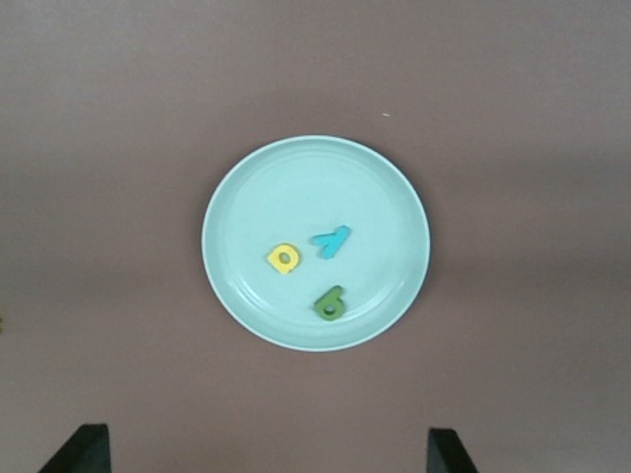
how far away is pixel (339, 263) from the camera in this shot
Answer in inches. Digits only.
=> 19.5
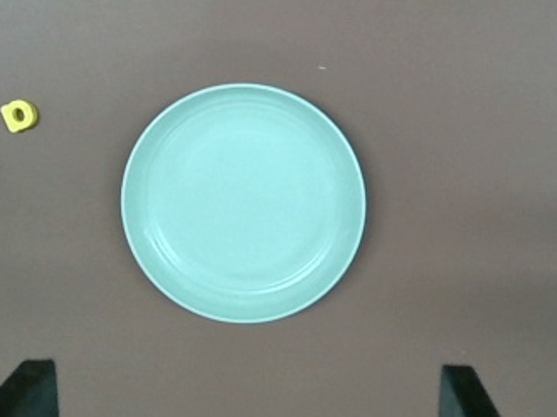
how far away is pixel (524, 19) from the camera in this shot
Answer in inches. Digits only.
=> 20.0
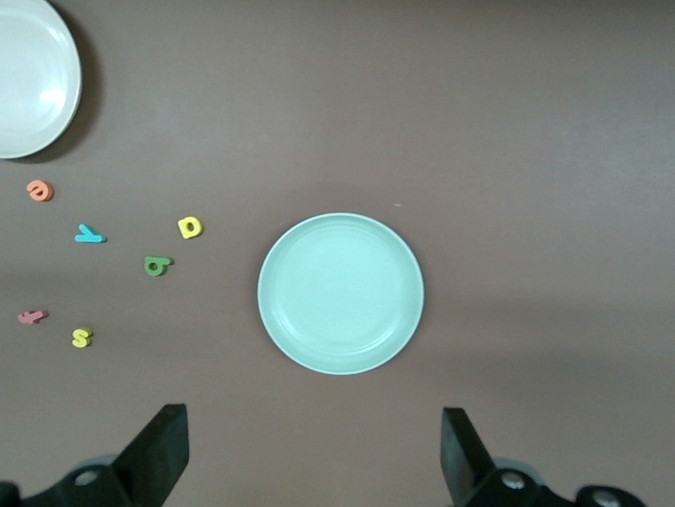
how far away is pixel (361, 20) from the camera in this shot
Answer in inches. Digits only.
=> 19.8
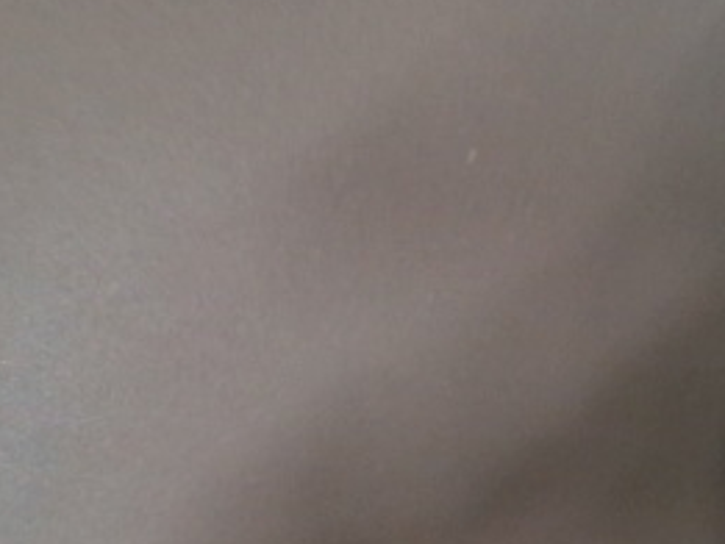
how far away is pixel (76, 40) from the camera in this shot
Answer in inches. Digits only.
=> 8.1
